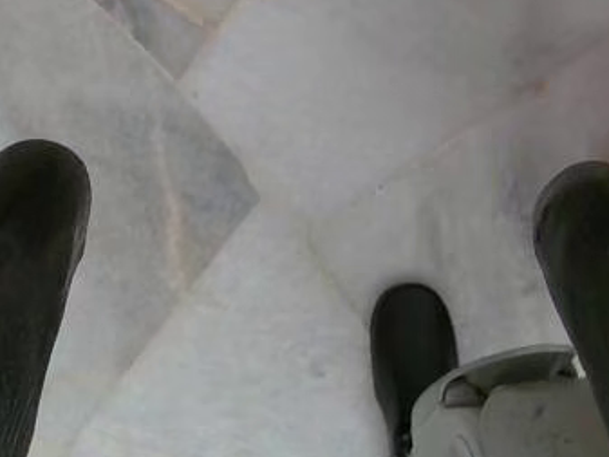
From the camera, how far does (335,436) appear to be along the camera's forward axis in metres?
0.646

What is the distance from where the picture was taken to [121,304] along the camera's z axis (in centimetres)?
65.5

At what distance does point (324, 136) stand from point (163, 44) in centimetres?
17.1

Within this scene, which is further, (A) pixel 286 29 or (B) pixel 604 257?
(A) pixel 286 29

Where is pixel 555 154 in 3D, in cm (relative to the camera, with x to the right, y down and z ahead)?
(21.5, -6.5, 64.2)

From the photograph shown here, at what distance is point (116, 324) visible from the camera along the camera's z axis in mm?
655

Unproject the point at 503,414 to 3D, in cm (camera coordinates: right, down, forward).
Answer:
(7.1, 6.6, 27.5)

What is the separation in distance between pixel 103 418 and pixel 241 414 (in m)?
0.122

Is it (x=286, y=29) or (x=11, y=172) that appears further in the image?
(x=286, y=29)

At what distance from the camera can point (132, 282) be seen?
25.78 inches

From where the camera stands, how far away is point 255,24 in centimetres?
65.6

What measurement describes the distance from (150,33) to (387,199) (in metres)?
0.263

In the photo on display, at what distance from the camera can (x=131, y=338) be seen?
65.4cm

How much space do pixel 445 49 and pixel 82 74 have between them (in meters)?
0.331

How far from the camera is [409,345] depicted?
0.611 m

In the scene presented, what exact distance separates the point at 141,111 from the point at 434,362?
1.096 ft

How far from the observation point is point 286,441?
0.647m

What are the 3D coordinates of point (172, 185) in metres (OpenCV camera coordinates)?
(-0.119, -0.039, 0.655)

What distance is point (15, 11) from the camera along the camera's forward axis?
0.665 metres

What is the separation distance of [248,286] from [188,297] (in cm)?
5.4

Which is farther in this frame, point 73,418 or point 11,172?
point 73,418
